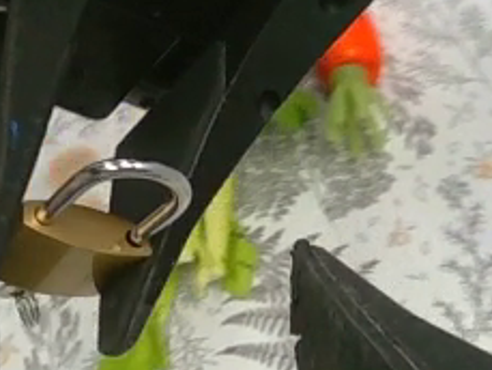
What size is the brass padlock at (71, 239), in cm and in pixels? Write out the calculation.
True size: about 5.4 cm
Edge pixels: (10, 285), (172, 167)
Apparent size = sqrt((172 - 10)^2 + (285 - 167)^2) = 200 px
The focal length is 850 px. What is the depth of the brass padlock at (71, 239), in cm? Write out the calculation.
Depth = focal length * true size / apparent size = 850 * 5.4 / 200 = 22.9 cm
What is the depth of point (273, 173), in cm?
52.3
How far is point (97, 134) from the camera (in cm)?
58.4
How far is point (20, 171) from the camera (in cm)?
20.8
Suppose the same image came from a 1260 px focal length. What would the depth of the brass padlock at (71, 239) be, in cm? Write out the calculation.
Depth = focal length * true size / apparent size = 1260 * 5.4 / 200 = 34.0 cm
